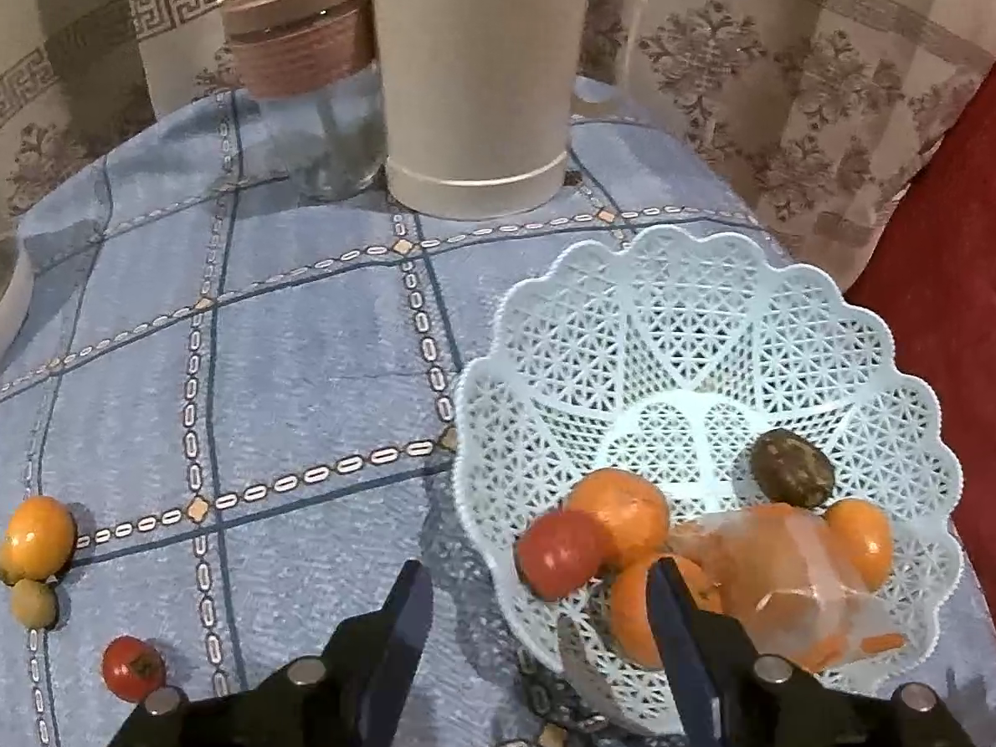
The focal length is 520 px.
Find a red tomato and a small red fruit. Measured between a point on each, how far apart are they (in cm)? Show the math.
Red tomato: pixel (562, 551), depth ≈ 15.8 cm
Small red fruit: pixel (131, 667), depth ≈ 14.2 cm
Difference across the image ≈ 17.9 cm
Depth difference = 15.8 - 14.2 = 1.6 cm
Distance = √(difference across the image² + depth difference²) = √(17.9² + 1.6²) = 18.0 cm
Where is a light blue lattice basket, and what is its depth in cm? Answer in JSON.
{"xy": [711, 323], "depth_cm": 24.0}
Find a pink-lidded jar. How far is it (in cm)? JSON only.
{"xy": [310, 55], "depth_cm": 19.6}
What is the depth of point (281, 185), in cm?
30.5
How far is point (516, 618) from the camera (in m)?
0.138
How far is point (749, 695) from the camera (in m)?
0.072
